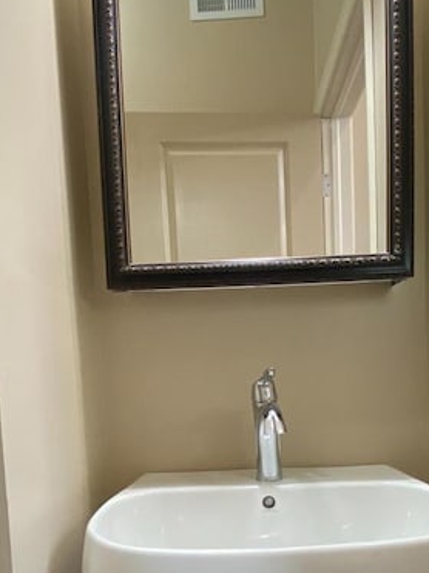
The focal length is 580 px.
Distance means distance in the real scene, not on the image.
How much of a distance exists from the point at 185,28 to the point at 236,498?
0.86m

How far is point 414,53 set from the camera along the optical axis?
113 cm

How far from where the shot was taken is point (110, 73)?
115cm

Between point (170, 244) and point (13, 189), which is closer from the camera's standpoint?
point (13, 189)

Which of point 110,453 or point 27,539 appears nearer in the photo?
point 27,539

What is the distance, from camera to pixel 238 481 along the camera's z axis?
98 centimetres

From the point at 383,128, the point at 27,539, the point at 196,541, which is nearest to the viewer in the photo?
the point at 27,539

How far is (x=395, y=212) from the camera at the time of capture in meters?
1.07

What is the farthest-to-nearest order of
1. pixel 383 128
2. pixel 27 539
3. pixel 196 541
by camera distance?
1. pixel 383 128
2. pixel 196 541
3. pixel 27 539

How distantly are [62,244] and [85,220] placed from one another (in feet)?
0.53

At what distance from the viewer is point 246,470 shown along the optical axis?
42.0 inches

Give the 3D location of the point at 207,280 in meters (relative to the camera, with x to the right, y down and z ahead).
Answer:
(-0.01, 0.00, 1.09)

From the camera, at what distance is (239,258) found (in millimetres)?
1099

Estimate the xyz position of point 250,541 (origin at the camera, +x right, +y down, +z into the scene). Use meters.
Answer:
(0.06, 0.44, 0.92)

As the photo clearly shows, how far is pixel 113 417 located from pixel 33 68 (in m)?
0.60

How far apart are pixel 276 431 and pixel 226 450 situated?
7.0 inches

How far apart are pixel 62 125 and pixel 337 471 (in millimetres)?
786

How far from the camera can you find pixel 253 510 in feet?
3.07

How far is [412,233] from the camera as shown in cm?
106

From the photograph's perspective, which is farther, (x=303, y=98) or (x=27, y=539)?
(x=303, y=98)

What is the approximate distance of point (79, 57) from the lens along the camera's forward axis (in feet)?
4.10

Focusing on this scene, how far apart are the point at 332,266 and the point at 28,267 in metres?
0.53

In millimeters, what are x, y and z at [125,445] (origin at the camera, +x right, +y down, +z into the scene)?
(-176, 322, 1112)
